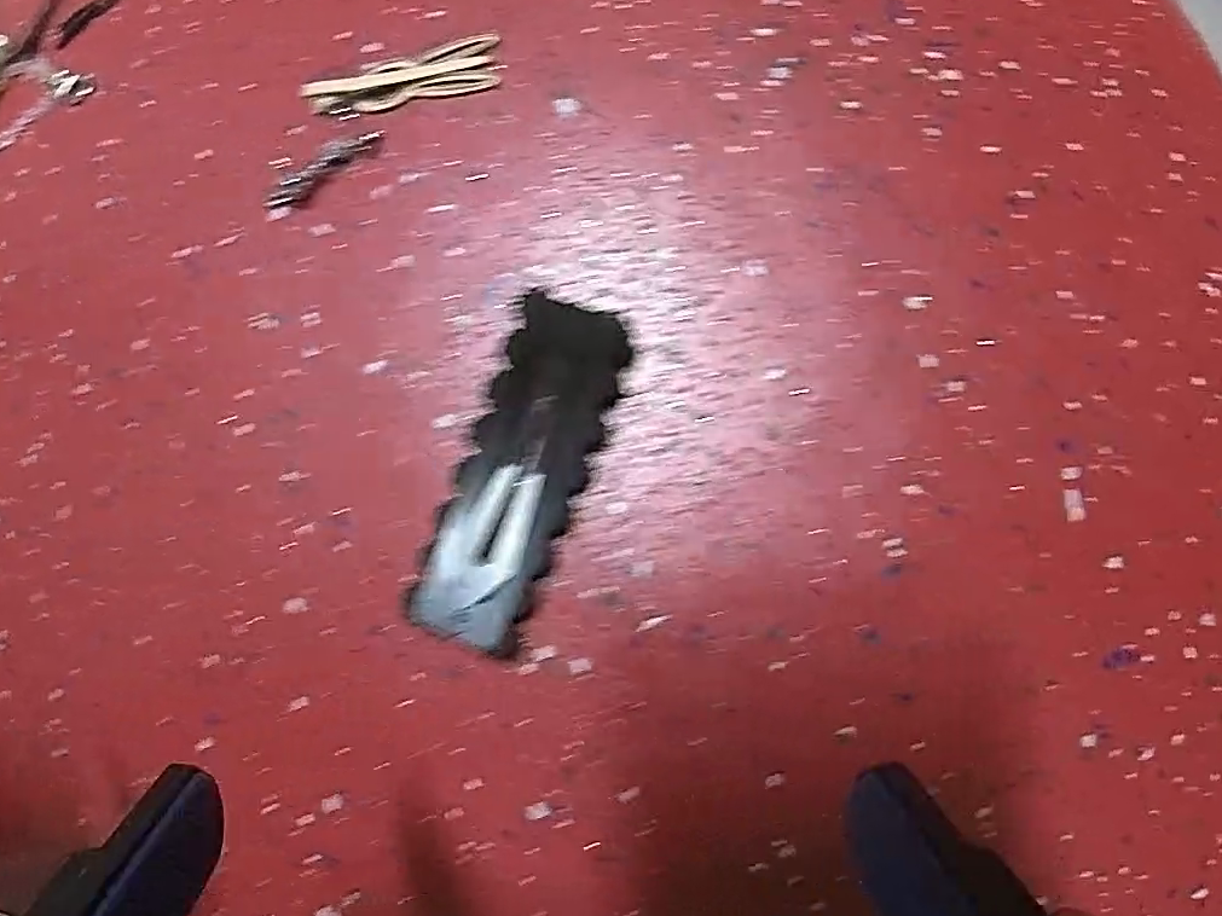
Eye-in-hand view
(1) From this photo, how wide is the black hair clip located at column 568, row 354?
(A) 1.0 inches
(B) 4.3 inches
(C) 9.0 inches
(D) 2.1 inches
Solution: (A)
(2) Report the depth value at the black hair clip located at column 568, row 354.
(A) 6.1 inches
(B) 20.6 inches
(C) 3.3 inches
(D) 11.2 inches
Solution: (A)
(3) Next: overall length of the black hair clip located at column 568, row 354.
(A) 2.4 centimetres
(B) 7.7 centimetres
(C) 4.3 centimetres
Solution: (B)
